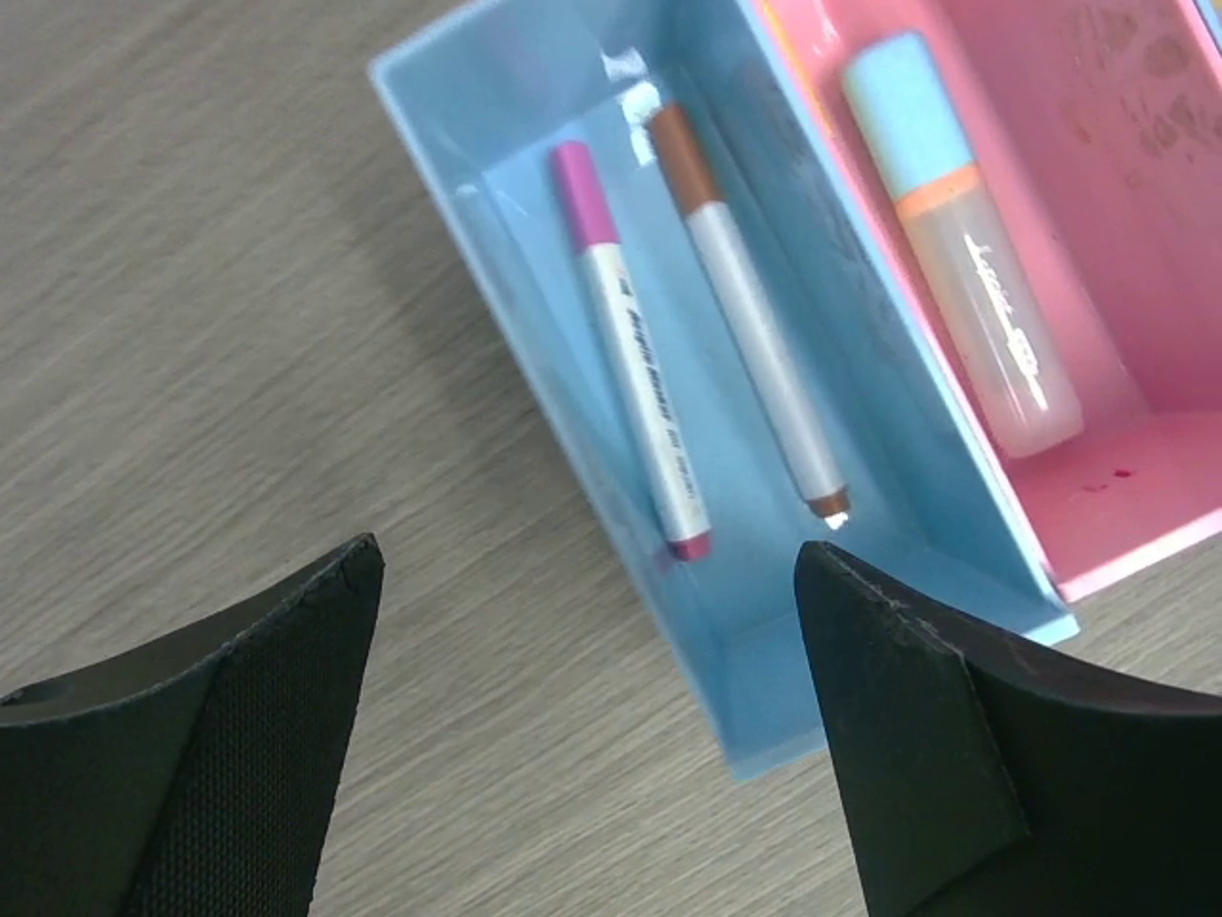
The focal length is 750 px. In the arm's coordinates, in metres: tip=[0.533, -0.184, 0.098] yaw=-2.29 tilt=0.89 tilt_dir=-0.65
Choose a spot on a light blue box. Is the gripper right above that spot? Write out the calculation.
Light blue box: pixel (510, 77)
Where the gripper would land: (600, 549)
Offset right in the image ≈ -0.026 m
Offset up in the image ≈ 0.116 m
Image right, in the arm's axes = (cos(yaw), sin(yaw)) = (cos(-2.29), sin(-2.29)) = (-0.659, -0.752)
Image up, in the arm's axes = (-sin(yaw), cos(yaw)) = (0.752, -0.659)
Move = offset right × image right + offset up × image up = -0.026 × (-0.659, -0.752) + 0.116 × (0.752, -0.659) = (0.104, -0.057) m
New position = tip + move = (0.533, -0.184) + (0.104, -0.057) = (0.637, -0.241) m
Distance to move = √(0.104² + (-0.057)²) = 0.119 m
Lined up (within 0.02 m)? 0.119 ≥ 0.02, so no
